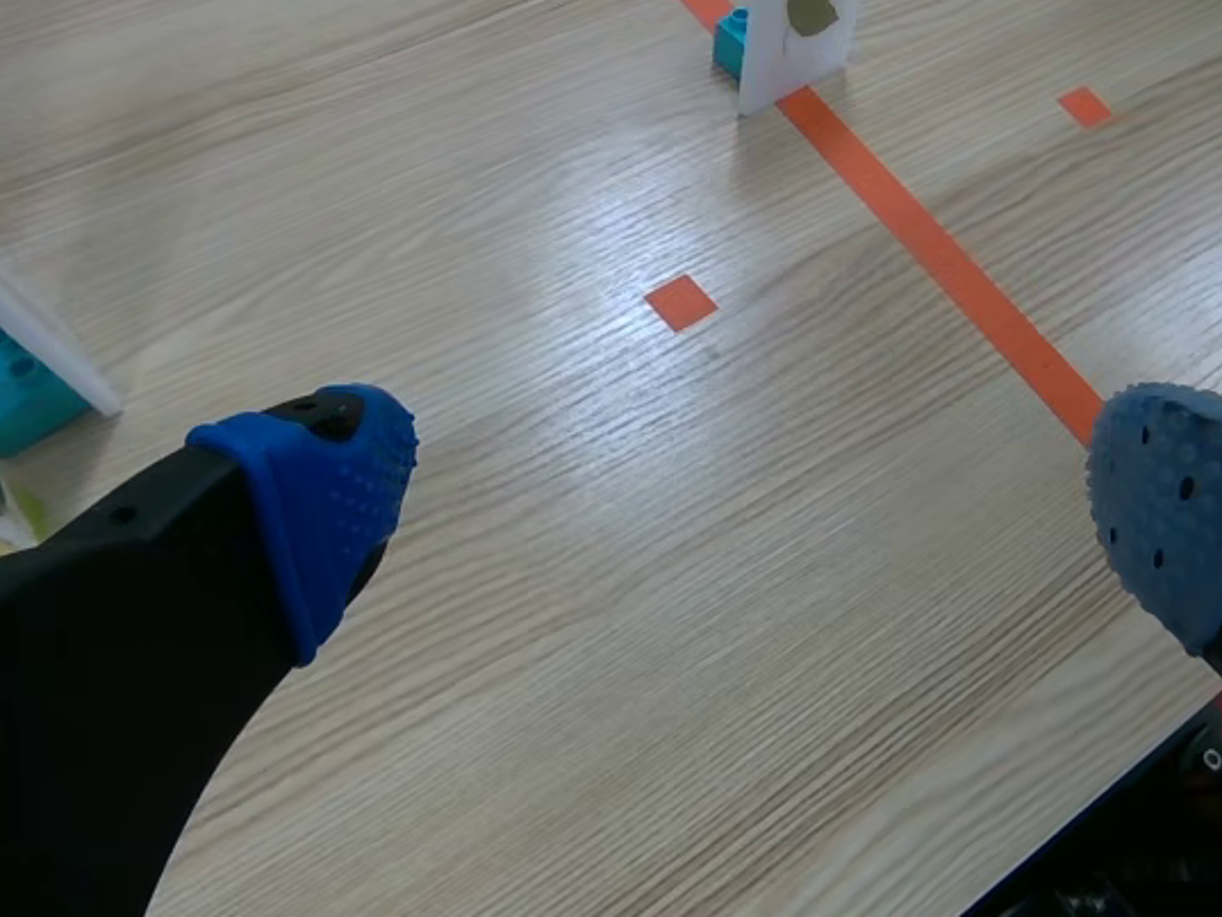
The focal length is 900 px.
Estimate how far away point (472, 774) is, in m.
0.253
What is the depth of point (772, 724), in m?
0.266
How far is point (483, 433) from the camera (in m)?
0.303
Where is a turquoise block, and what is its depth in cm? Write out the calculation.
Location: (731, 42)
Opposite edges: (726, 75), (732, 12)
Size in the image = sqrt((732 - 726)^2 + (75 - 12)^2) = 63 px
Real size: about 2.6 cm
Distance = focal length * real size / size in the image = 900 * 2.6 / 63 = 37.1 cm
